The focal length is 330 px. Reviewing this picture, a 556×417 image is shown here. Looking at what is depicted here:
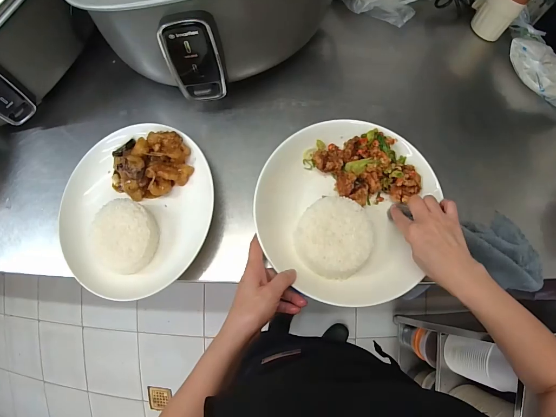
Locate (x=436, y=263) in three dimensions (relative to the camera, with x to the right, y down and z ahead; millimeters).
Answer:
(179, 60, 342)

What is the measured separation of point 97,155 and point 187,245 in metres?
0.216

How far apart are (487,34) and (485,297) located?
58.3 cm

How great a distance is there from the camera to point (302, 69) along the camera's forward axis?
0.566 m

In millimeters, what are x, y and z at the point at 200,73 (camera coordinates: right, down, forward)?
(-109, -183, 417)

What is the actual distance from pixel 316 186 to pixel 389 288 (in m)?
0.173

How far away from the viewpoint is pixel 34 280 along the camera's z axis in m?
1.284

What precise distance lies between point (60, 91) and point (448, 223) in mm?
721

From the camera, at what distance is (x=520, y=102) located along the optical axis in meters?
0.559

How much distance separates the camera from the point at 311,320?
1.169 m

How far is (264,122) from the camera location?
525 mm

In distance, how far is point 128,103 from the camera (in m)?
0.532

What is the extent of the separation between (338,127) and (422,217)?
181 mm

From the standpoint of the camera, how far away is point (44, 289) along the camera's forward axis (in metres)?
1.264

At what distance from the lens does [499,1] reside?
457mm

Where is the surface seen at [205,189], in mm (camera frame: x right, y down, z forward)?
(-98, -27, 443)

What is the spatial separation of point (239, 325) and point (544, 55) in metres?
0.767

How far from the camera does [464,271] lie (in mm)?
328
